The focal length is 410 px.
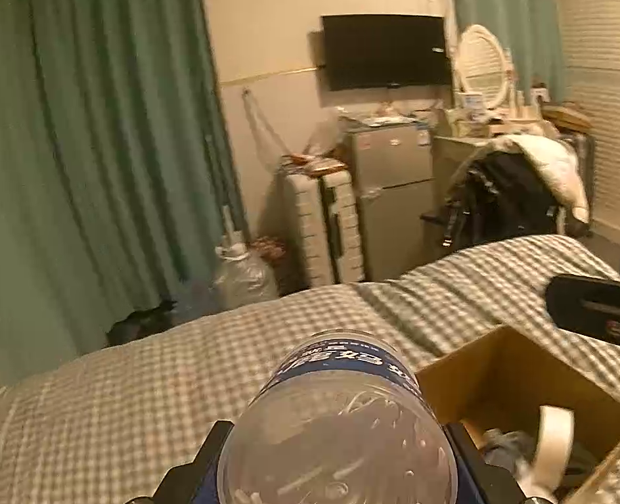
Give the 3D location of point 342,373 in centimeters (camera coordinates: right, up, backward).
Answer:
(0.7, -2.8, -9.1)

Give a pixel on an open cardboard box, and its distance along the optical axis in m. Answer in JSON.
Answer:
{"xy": [525, 376], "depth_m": 0.374}

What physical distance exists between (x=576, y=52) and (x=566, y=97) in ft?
1.161

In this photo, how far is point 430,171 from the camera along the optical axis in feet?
6.458

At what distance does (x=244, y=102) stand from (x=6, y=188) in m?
1.244

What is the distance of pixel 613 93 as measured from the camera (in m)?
1.880

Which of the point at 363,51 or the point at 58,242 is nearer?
the point at 58,242

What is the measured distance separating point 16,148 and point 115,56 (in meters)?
0.740

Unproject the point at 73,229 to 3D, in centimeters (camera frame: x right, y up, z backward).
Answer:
(-126.6, 17.2, -192.0)

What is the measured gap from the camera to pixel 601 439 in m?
0.280

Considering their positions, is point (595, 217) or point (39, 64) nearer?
point (39, 64)

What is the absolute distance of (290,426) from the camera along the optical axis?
8.8 cm

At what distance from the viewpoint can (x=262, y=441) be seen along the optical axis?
0.087 m

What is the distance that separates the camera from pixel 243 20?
74.28 inches

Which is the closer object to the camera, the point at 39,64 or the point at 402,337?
the point at 402,337

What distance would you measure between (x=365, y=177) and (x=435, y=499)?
1.864 m

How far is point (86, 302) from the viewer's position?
183.2cm

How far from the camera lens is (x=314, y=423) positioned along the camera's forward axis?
87 mm

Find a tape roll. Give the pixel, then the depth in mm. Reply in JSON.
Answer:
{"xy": [554, 445], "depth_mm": 275}
